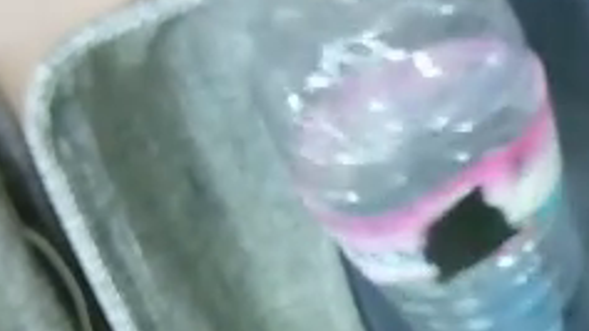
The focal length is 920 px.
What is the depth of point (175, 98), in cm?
29.6
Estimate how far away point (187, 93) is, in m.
0.299
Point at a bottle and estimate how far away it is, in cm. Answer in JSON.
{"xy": [403, 95], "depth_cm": 19.4}
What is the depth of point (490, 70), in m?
0.193
